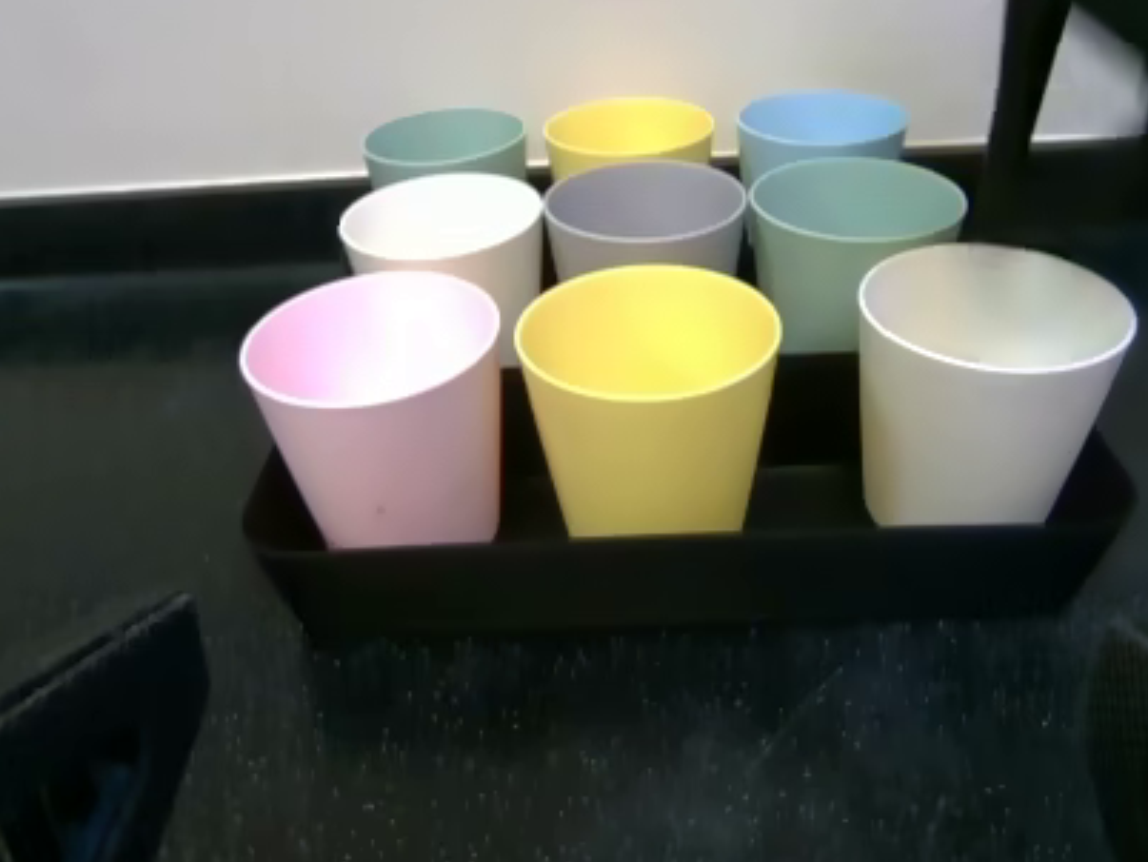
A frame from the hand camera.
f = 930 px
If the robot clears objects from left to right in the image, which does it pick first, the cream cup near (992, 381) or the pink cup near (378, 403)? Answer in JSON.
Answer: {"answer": "the pink cup"}
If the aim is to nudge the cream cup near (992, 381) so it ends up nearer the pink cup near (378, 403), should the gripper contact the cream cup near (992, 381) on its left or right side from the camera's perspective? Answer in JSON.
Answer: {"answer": "right"}
